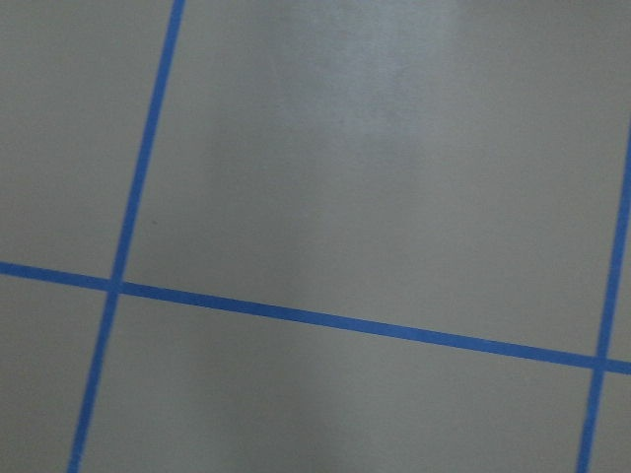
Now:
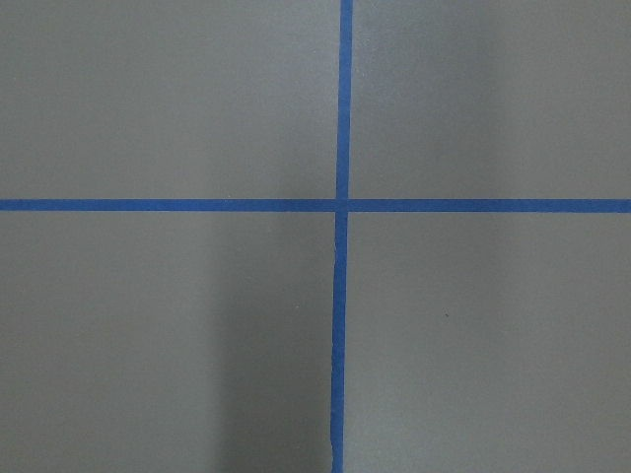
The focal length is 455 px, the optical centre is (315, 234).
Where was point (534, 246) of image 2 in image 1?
out of view
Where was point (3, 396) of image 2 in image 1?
out of view
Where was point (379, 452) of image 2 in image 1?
out of view
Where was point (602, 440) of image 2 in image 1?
out of view
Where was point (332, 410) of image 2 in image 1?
out of view
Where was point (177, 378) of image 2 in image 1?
out of view
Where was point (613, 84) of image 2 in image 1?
out of view
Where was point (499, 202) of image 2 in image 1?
out of view
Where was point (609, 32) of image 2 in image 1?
out of view
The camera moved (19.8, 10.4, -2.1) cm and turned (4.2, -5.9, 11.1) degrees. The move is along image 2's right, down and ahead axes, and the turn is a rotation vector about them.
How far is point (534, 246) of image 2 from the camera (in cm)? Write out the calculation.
Match in image 1: out of view, so can't triangulate
Depth ≈ 34.3 cm
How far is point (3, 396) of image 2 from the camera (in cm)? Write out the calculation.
Match in image 1: out of view, so can't triangulate
Depth ≈ 38.1 cm
